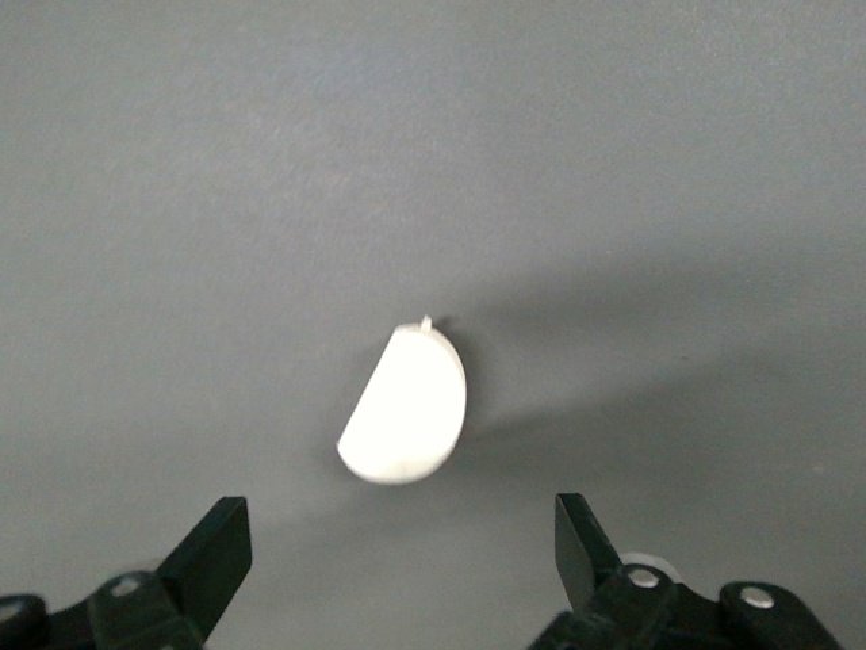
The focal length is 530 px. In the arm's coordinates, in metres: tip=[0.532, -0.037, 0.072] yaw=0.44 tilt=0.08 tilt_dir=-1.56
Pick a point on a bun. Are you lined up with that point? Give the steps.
Bun: pixel (405, 404)
Spot straight below the gripper: (416, 459)
Error right in the picture ≈ -0.005 m
Error up in the picture ≈ 0.022 m
Picture right, in the arm's axes = (cos(yaw), sin(yaw)) = (cos(0.44), sin(0.44)) = (0.905, 0.426)
Picture up, in the arm's axes = (-sin(yaw), cos(yaw)) = (-0.426, 0.905)
Move = error right · picture right + error up · picture up = -0.005 · (0.905, 0.426) + 0.022 · (-0.426, 0.905) = (-0.014, 0.018) m
Target = tip + move = (0.532, -0.037) + (-0.014, 0.018) = (0.518, -0.019) m
Length of the move = √((-0.014)² + 0.018²) = 0.023 m
Lined up (within 0.02 m)? 0.023 ≥ 0.02, so no
